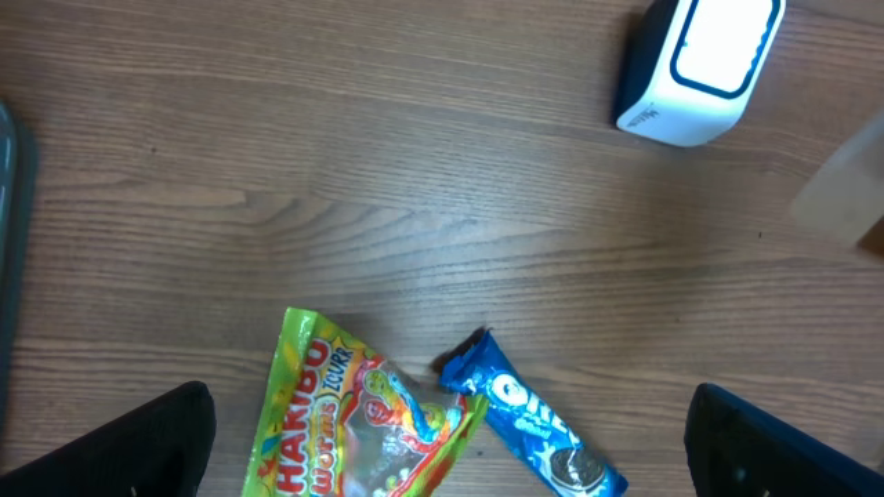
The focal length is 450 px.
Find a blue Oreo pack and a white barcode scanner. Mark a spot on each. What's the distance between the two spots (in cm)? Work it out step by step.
Blue Oreo pack: pixel (544, 443), depth ≈ 35.1 cm
White barcode scanner: pixel (700, 42), depth ≈ 34.4 cm
Offset across the image ≈ 33.6 cm
Depth offset = 35.1 − 34.4 = 0.7 cm
Straight-line distance = √(offset across the image² + depth offset²) = √(33.6² + 0.7²) = 33.6 cm
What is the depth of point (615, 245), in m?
0.407
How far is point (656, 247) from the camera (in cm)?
41.5
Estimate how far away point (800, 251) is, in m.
0.445
